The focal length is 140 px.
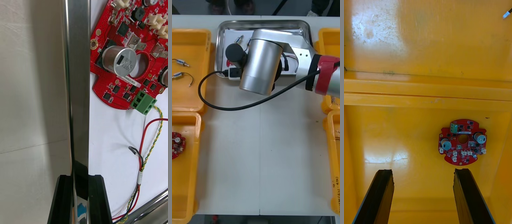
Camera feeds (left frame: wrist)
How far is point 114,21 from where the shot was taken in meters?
0.103

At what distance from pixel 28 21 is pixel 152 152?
0.706 feet

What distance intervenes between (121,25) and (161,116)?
124 mm

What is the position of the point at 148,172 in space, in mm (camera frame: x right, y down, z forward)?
(109, 98, 220)

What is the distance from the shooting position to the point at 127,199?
0.754 ft

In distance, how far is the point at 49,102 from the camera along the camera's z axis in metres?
0.113

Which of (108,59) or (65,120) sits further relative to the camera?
(65,120)

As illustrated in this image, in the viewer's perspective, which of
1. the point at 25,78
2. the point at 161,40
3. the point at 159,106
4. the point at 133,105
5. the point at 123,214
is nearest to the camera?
the point at 25,78

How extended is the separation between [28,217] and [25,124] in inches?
4.71

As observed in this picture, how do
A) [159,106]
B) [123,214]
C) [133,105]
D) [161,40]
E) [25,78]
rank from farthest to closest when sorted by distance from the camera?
[123,214], [159,106], [133,105], [161,40], [25,78]

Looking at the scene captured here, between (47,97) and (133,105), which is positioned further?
(133,105)

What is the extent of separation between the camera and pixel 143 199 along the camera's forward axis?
9.90 inches

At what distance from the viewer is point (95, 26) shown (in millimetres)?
103

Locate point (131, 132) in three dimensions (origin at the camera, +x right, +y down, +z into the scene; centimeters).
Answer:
(6.1, 2.4, 16.6)

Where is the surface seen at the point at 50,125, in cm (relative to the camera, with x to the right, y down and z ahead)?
(-2.7, 1.2, 12.2)

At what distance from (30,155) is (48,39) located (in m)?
0.098

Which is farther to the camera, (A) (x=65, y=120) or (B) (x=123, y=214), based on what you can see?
(B) (x=123, y=214)

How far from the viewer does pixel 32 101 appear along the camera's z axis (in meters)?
0.108

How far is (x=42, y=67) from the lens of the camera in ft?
0.332

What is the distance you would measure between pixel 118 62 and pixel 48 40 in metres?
0.052

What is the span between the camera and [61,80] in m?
0.110

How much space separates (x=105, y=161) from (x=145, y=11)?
15.3cm

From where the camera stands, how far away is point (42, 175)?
14.1 centimetres
